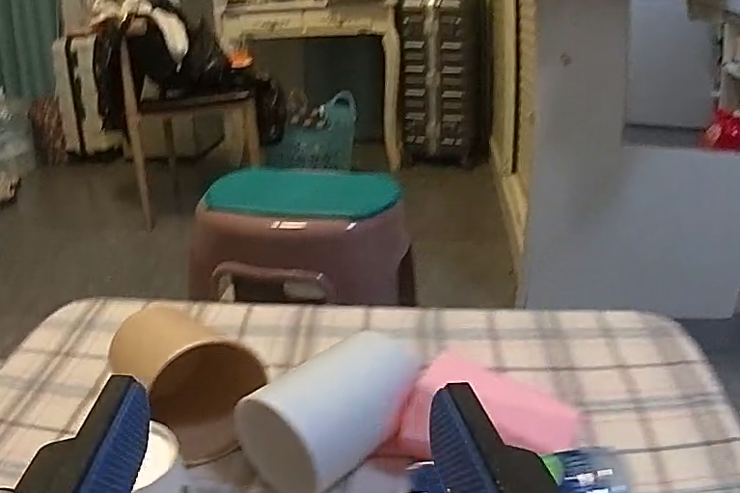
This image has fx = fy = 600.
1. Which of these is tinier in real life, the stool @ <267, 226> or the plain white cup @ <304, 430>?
The plain white cup
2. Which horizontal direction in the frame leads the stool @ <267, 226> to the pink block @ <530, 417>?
Right
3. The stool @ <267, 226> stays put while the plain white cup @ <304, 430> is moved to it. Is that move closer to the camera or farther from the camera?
Farther
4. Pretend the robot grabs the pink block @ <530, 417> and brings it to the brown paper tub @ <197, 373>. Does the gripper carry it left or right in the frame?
Left
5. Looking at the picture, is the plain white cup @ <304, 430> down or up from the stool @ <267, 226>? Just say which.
Down
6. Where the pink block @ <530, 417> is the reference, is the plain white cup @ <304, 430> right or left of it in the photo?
Left
